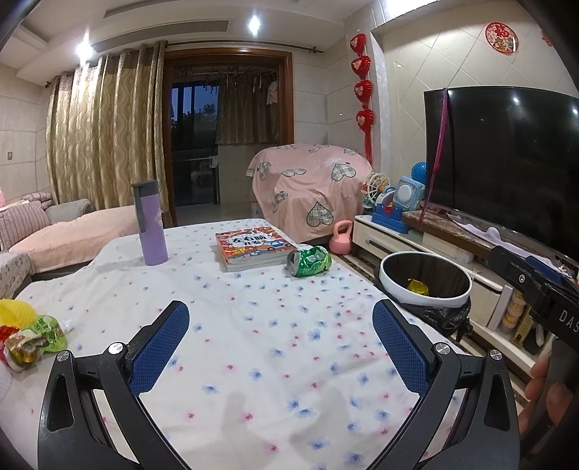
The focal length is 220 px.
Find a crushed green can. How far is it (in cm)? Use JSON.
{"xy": [309, 260], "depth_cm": 44.9}
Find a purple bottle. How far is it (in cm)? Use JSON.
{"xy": [149, 224], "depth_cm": 44.1}
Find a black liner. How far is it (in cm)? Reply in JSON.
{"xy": [445, 317], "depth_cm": 26.3}
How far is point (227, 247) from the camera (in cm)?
50.2
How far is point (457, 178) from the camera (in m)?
0.91
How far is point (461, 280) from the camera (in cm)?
34.3
